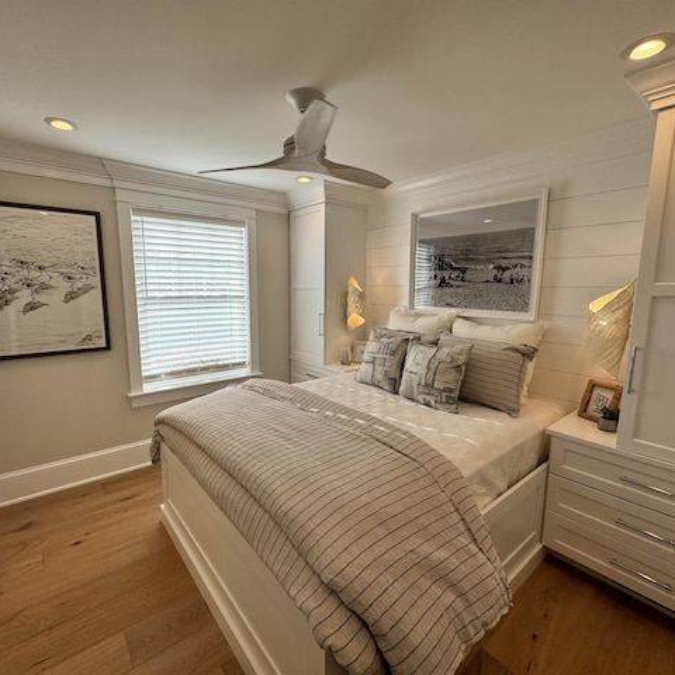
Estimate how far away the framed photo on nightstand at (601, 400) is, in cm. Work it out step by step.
Opposite edges: (607, 380), (594, 421)
Real span ~ 23.7 cm
Span in pixels = sqrt((607 - 594)**2 + (421 - 380)**2) = 43 px
Focal length ~ 370 px
Depth = focal length * real span / span in pixels = 370 * 23.7 / 43 = 203.9 cm
